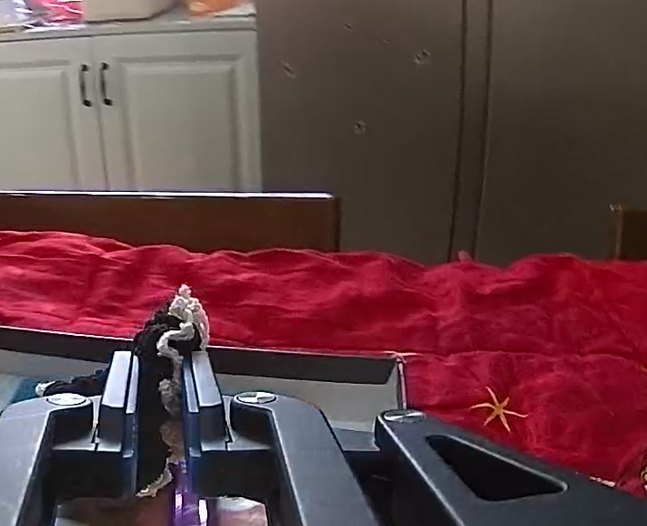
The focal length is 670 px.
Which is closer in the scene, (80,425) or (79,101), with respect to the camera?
(80,425)

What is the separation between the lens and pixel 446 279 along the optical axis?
1.553 ft

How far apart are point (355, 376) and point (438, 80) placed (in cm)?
99.3

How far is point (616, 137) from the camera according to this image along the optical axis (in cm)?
124.7

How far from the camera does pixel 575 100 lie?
4.009 ft

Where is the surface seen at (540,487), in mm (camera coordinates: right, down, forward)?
(28, 28, 78)

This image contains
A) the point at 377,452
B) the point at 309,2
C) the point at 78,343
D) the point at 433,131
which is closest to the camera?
the point at 377,452

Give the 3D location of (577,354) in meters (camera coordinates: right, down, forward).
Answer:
(0.160, 0.058, 0.397)

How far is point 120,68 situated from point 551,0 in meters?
1.049

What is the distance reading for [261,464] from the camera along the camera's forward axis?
9.3 centimetres

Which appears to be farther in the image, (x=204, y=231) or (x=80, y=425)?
(x=204, y=231)

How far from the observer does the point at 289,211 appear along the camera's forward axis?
0.570 m

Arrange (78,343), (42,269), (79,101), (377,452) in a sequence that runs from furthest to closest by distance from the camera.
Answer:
(79,101), (42,269), (78,343), (377,452)

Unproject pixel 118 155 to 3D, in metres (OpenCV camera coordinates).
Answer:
(-0.536, -0.283, 1.697)

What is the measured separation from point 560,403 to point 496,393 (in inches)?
1.48

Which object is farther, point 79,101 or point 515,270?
point 79,101

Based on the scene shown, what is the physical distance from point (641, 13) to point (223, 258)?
106.8cm

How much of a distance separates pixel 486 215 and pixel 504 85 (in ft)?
0.854

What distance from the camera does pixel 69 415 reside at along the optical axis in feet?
0.291

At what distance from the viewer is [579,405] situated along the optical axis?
349mm

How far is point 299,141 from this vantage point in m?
1.296

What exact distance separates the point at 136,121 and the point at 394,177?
0.731 meters

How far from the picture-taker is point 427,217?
1.342 meters
